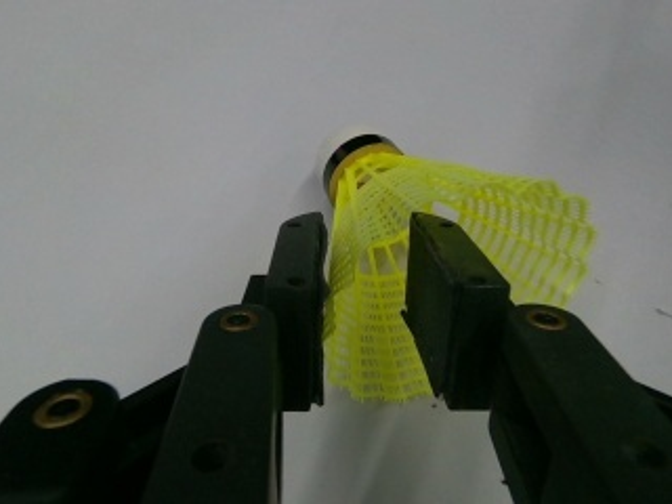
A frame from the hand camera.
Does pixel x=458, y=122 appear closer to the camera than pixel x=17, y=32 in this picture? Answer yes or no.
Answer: yes
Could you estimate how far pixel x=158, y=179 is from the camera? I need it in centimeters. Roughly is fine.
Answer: around 16 cm
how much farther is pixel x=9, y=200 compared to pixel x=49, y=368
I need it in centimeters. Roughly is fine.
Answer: around 3 cm
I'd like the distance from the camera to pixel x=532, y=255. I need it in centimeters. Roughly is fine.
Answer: around 12 cm
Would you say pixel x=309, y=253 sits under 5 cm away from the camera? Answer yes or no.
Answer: no
